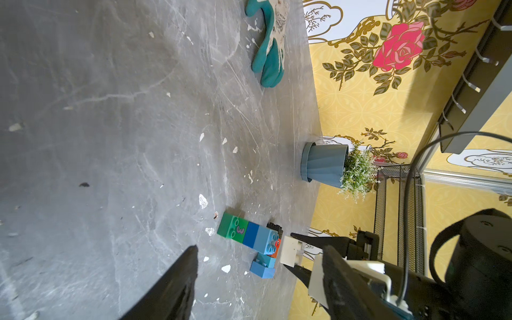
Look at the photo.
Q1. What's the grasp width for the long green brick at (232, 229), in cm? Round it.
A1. 4 centimeters

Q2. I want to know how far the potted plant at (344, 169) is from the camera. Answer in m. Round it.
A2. 0.53 meters

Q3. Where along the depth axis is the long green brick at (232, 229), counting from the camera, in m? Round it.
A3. 0.27 meters

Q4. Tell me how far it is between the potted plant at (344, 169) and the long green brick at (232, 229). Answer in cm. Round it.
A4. 40 centimeters

